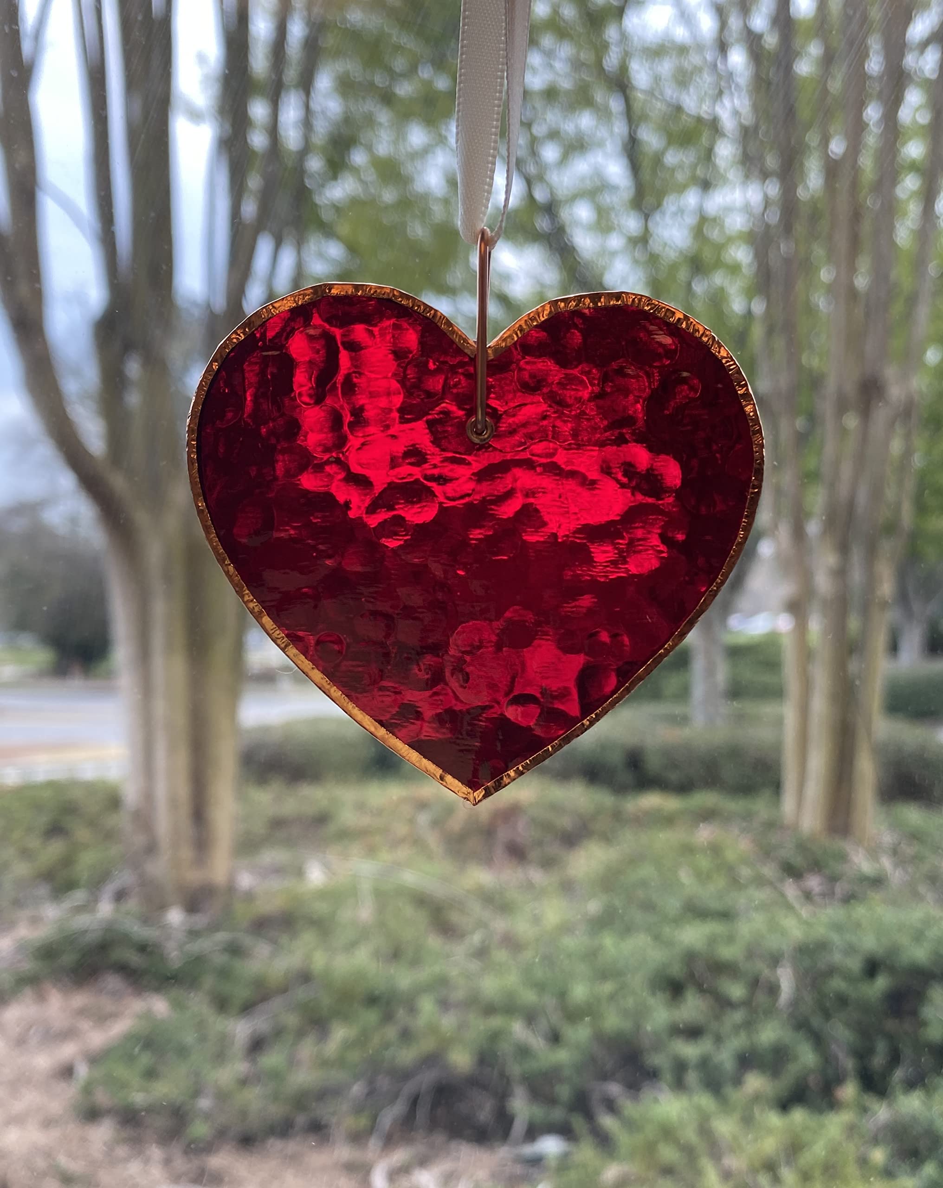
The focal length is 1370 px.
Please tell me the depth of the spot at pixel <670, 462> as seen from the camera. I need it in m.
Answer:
approximately 0.225 m
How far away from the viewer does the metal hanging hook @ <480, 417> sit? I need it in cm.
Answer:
approximately 22.2 cm
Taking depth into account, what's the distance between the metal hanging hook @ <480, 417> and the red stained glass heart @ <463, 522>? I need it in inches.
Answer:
approximately 0.7 in
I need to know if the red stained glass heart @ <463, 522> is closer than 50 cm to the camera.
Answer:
yes
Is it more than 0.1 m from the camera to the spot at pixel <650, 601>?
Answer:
yes
